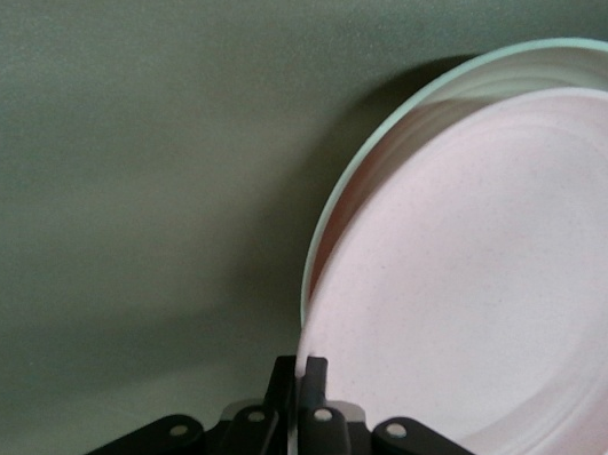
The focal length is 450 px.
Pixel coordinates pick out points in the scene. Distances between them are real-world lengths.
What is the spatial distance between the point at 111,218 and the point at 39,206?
2.4 centimetres

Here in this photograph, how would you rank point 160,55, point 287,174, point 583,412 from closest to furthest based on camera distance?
1. point 160,55
2. point 287,174
3. point 583,412

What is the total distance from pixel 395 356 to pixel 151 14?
151 millimetres

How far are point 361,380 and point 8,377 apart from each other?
14.3 centimetres

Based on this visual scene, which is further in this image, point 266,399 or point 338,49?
point 338,49

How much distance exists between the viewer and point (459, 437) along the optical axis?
0.640 feet

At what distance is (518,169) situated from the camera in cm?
15.5

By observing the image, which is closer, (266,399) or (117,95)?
(266,399)

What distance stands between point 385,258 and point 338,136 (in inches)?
2.11

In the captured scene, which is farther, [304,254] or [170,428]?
[304,254]

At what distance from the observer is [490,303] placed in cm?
17.6

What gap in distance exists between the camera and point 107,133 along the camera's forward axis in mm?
161

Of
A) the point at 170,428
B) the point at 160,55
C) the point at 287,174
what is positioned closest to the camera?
the point at 170,428

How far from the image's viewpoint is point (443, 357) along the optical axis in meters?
0.18

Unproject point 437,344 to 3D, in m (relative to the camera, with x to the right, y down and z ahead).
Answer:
(0.055, 0.048, 0.177)

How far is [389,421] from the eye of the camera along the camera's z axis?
0.11 m

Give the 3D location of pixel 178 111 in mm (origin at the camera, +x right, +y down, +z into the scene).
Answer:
(-45, -42, 162)

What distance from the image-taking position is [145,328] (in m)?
0.19

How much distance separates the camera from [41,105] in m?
0.15

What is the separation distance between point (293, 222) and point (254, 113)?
46 millimetres

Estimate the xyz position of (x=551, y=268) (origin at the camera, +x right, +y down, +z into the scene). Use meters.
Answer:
(0.102, 0.017, 0.177)

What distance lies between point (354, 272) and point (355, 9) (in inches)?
3.77

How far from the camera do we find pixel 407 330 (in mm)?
171
